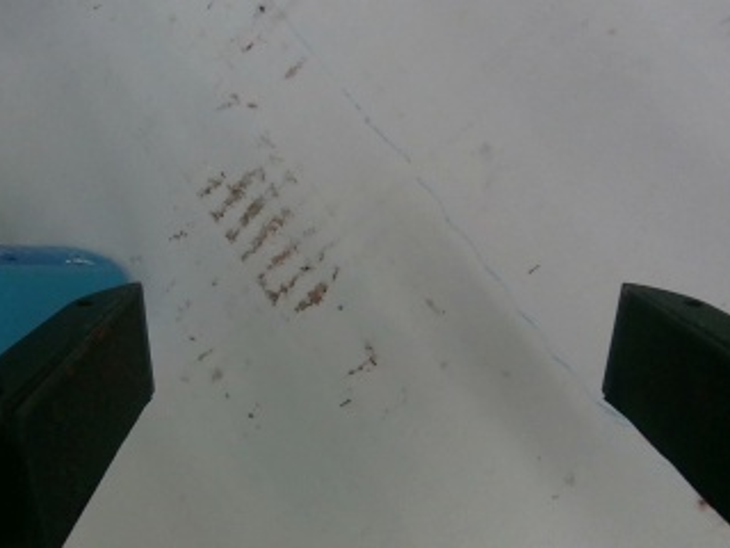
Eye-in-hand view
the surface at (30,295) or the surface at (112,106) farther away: The surface at (112,106)
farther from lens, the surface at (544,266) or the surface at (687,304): The surface at (544,266)
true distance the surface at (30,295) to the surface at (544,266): 18.3 centimeters
